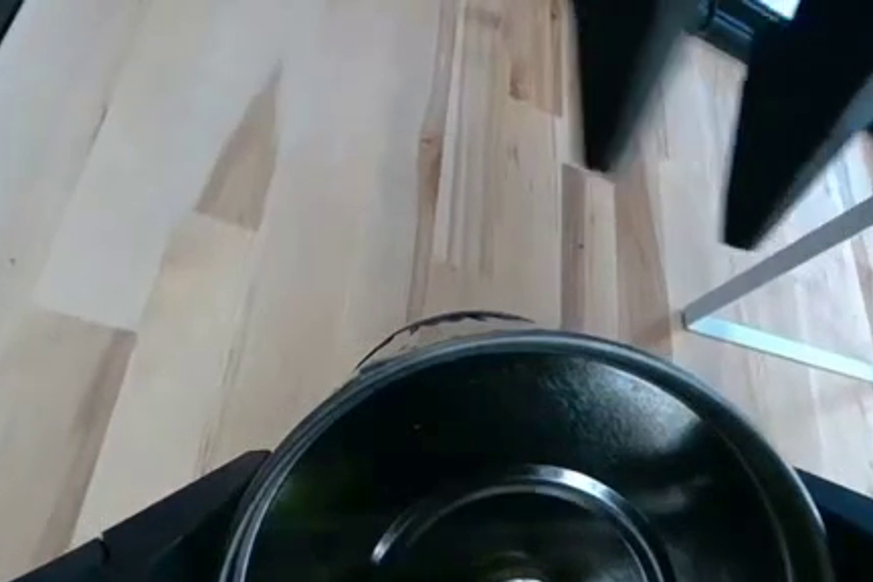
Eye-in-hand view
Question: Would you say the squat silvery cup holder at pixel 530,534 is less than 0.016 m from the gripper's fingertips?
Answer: Nope

